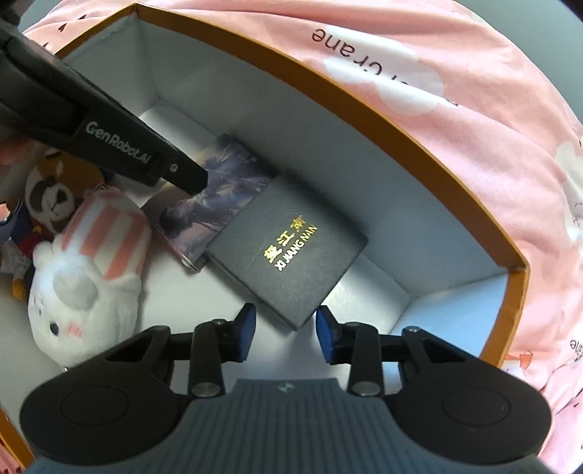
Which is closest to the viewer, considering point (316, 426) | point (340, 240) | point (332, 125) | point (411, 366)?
point (316, 426)

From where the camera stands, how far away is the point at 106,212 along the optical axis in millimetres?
125

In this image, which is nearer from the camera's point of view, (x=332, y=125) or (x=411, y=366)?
(x=411, y=366)

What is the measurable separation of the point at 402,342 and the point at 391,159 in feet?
0.247

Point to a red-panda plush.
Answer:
[55,193]

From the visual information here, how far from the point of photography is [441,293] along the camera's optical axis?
15.5 centimetres

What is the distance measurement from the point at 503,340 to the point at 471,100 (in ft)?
0.817

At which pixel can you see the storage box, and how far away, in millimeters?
[388, 135], 100 millimeters

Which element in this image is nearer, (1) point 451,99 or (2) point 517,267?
(2) point 517,267

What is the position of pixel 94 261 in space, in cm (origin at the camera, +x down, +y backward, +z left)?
(0.8, -11.6, 10.2)

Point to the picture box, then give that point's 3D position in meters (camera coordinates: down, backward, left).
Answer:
(215,201), at (-0.029, -0.172, 0.048)

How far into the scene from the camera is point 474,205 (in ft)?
0.308

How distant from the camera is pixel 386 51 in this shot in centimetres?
21.3

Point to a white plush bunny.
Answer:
(84, 277)

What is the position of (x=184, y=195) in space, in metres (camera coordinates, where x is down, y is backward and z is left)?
(-0.033, -0.170, 0.069)

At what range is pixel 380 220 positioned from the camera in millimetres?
149

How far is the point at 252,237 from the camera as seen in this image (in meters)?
0.160

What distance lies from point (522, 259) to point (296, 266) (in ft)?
0.406

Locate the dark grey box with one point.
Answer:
[292, 248]

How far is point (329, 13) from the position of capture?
213 millimetres

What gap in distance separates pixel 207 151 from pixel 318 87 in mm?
105

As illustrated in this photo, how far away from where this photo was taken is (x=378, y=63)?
224mm
